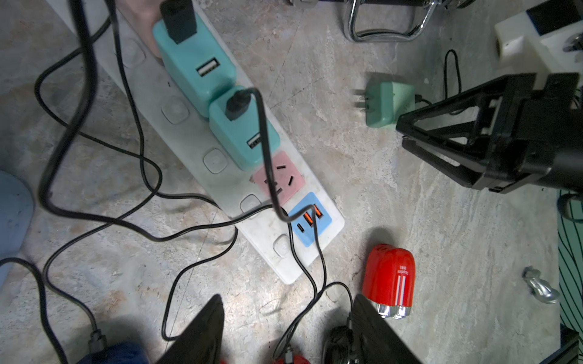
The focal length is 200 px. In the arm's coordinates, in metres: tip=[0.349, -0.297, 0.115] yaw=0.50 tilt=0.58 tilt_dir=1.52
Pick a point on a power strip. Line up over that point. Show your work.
Power strip: pixel (189, 135)
Where the gripper would land: (258, 253)
Offset right in the image ≈ -0.052 m
Offset up in the image ≈ 0.085 m
Image right, in the arm's axes = (cos(yaw), sin(yaw)) = (cos(0.50), sin(0.50)) = (0.878, 0.479)
Image up, in the arm's axes = (-sin(yaw), cos(yaw)) = (-0.479, 0.878)
Move = offset right · image right + offset up · image up = -0.052 · (0.878, 0.479) + 0.085 · (-0.479, 0.878) = (-0.086, 0.050) m
Goal = tip + move = (0.349, -0.297) + (-0.086, 0.050) = (0.263, -0.247) m
Distance to move = √((-0.086)² + 0.050²) = 0.099 m
Lined up before the move (within 0.02 m)? 0.099 ≥ 0.02, so no
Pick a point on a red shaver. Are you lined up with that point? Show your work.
Red shaver: pixel (390, 277)
Where the gripper would land: (258, 253)
Offset right in the image ≈ 0.136 m
Offset up in the image ≈ -0.035 m
Image right, in the arm's axes = (cos(yaw), sin(yaw)) = (cos(0.50), sin(0.50)) = (0.878, 0.479)
Image up, in the arm's axes = (-sin(yaw), cos(yaw)) = (-0.479, 0.878)
Move = offset right · image right + offset up · image up = 0.136 · (0.878, 0.479) + (-0.035) · (-0.479, 0.878) = (0.136, 0.034) m
Goal = tip + move = (0.349, -0.297) + (0.136, 0.034) = (0.485, -0.263) m
Distance to move = √(0.136² + 0.034²) = 0.140 m
Lined up (within 0.02 m)? 0.140 ≥ 0.02, so no
